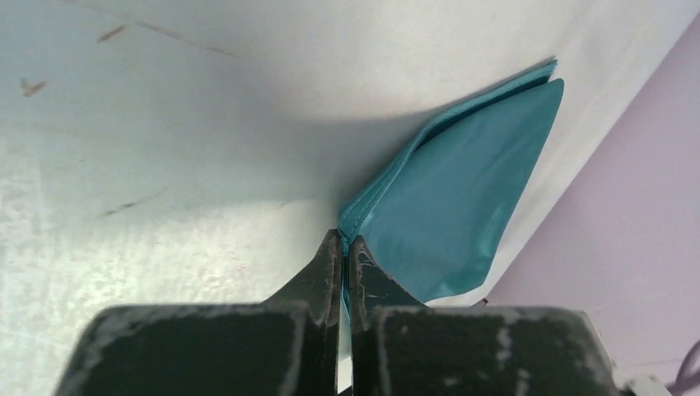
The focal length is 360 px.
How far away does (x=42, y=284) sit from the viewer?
0.097 metres

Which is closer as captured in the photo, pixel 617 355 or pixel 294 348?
pixel 294 348

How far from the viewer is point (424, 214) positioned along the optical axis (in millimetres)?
221

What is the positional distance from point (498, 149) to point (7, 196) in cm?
25.1

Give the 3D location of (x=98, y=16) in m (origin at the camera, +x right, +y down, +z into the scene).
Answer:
(-0.053, -0.038, 0.073)

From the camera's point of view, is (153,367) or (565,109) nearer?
(153,367)

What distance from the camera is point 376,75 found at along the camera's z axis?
0.140m

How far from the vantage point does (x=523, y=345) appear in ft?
0.104

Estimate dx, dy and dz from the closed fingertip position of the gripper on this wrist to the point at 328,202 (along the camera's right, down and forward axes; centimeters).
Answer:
(-0.9, -1.6, 1.8)

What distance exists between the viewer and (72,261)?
0.326 feet

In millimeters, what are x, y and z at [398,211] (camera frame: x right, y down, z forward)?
(26, 7, 197)

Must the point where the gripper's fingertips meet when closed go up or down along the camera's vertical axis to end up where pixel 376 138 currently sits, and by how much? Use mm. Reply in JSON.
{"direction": "up", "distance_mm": 46}

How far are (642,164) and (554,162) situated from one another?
0.975ft

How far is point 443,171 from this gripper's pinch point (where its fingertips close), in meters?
0.088

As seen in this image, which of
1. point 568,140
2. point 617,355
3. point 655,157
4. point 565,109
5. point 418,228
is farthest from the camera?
point 617,355

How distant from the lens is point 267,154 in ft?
0.411

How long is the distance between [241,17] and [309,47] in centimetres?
2.5

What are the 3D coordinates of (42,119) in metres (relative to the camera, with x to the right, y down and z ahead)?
(-0.067, -0.018, 0.077)

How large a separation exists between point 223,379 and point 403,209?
17.5cm

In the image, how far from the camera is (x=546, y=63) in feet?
0.823

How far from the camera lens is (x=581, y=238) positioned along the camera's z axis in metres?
0.681

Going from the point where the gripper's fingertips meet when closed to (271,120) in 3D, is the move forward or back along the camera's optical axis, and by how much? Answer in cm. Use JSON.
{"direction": "back", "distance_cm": 3.1}

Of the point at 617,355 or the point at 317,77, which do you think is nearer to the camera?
the point at 317,77

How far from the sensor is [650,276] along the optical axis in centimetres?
61.9

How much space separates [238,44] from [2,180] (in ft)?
0.207

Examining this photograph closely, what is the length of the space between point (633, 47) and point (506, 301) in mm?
550

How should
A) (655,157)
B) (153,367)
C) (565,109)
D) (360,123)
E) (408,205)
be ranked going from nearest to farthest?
1. (153,367)
2. (360,123)
3. (408,205)
4. (565,109)
5. (655,157)
